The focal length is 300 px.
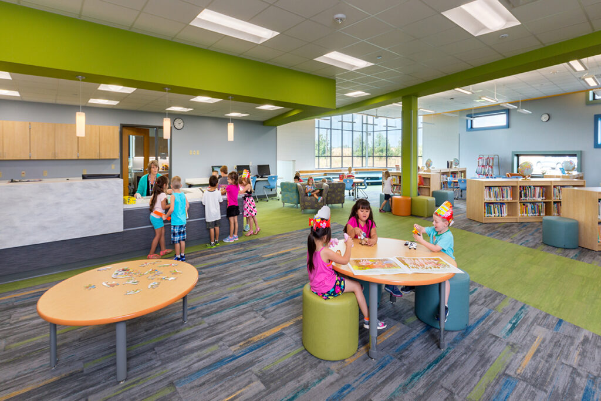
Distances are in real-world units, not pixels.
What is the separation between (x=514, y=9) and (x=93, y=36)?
223 inches

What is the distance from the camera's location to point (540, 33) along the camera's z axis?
4574 millimetres

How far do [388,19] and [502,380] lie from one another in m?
4.29

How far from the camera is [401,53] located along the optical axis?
5398mm

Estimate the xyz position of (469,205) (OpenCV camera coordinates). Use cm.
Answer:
(446, 12, 787)

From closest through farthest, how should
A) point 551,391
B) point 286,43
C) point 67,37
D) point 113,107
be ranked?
point 551,391
point 67,37
point 286,43
point 113,107

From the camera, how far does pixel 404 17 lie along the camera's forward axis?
409 centimetres

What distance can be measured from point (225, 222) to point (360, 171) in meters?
12.6

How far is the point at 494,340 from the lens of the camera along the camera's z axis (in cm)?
267

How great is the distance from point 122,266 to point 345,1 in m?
3.91

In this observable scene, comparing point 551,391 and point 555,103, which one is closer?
point 551,391

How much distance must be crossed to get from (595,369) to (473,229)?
491 centimetres

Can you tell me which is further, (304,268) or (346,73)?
(346,73)

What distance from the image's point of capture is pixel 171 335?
281cm

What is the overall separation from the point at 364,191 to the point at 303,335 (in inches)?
490

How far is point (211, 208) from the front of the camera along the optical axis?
5625mm

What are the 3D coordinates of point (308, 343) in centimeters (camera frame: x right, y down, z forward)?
(7, 119, 249)

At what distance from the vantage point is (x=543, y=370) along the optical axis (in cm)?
230

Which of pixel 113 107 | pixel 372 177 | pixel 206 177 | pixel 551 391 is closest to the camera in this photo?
pixel 551 391

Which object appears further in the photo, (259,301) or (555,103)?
(555,103)

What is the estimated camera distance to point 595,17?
4109mm

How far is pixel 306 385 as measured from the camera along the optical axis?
2158mm

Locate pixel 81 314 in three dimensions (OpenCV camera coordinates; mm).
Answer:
(-1480, 771, 2016)
